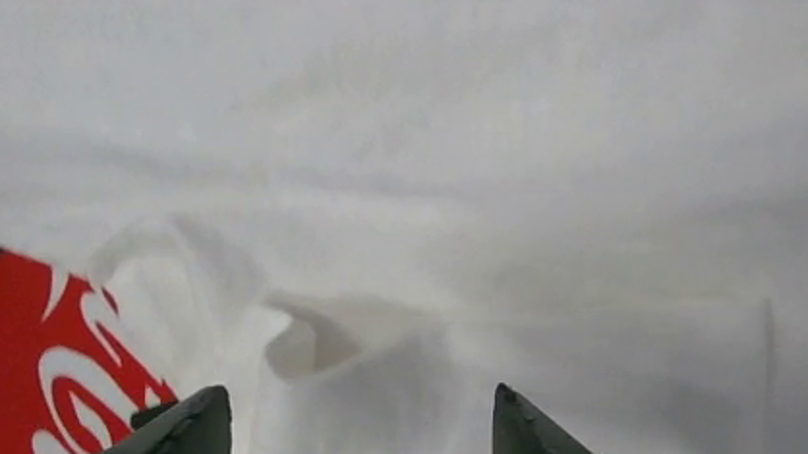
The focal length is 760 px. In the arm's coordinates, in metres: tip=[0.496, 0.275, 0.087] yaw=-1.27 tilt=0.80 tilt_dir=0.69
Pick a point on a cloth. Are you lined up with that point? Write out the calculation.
Cloth: at (362, 196)
Going straight down, the gripper lands at: (453, 347)
Error right in the picture ≈ -0.025 m
Error up in the picture ≈ 0.040 m
Picture right, in the arm's axes = (cos(yaw), sin(yaw)) = (cos(-1.27), sin(-1.27)) = (0.296, -0.955)
Picture up, in the arm's axes = (-sin(yaw), cos(yaw)) = (0.955, 0.296)
Move = error right · picture right + error up · picture up = -0.025 · (0.296, -0.955) + 0.040 · (0.955, 0.296) = (0.031, 0.036) m
Target = tip + move = (0.496, 0.275) + (0.031, 0.036) = (0.527, 0.311) m
Distance to move = √(0.031² + 0.036²) = 0.048 m
Lined up (within 0.02 m)? 0.048 ≥ 0.02, so no
